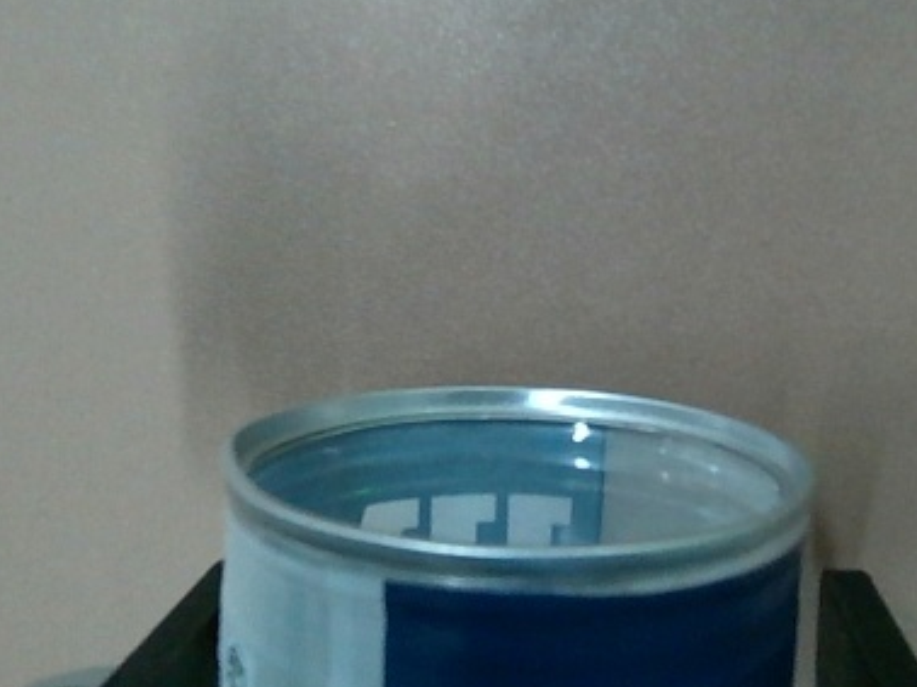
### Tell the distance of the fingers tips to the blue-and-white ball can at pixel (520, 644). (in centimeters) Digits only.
8.1

